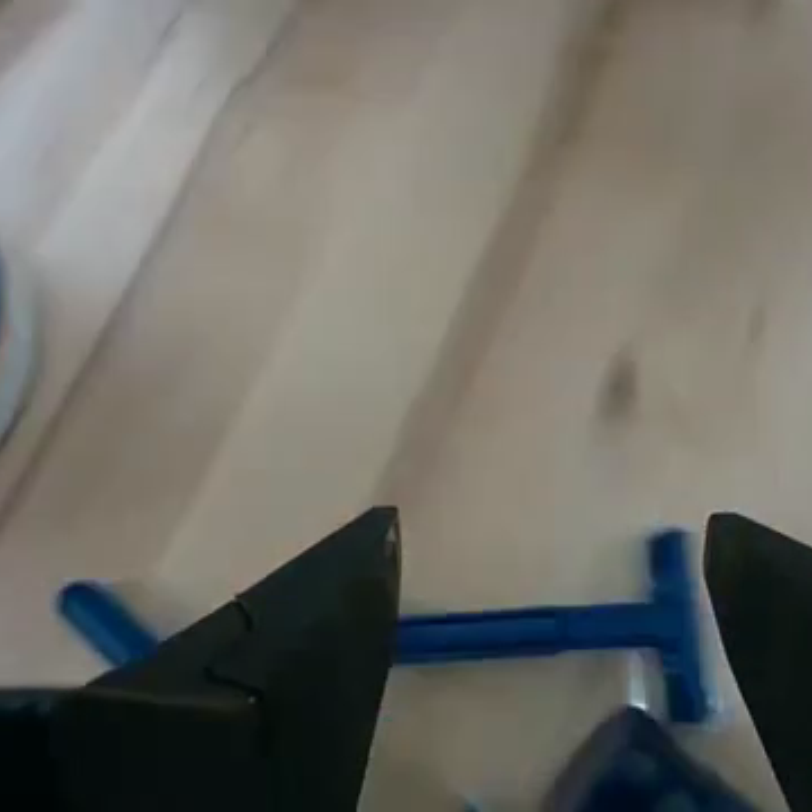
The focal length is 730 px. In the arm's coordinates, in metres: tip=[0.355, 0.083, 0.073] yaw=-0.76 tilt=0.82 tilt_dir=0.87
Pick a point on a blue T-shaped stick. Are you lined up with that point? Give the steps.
Blue T-shaped stick: at (528, 628)
Spot straight below the gripper: (554, 614)
Offset right in the picture ≈ -0.006 m
Offset up in the picture ≈ -0.003 m
Picture right, in the arm's axes = (cos(yaw), sin(yaw)) = (cos(-0.76), sin(-0.76)) = (0.725, -0.689)
Picture up, in the arm's axes = (-sin(yaw), cos(yaw)) = (0.689, 0.725)
Move = offset right × picture right + offset up × picture up = -0.006 × (0.725, -0.689) + (-0.003) × (0.689, 0.725) = (-0.006, 0.002) m
New position = tip + move = (0.355, 0.083) + (-0.006, 0.002) = (0.349, 0.085) m
Distance to move = √((-0.006)² + 0.002²) = 0.006 m
Lined up (within 0.02 m)? 0.006 < 0.02, so yes
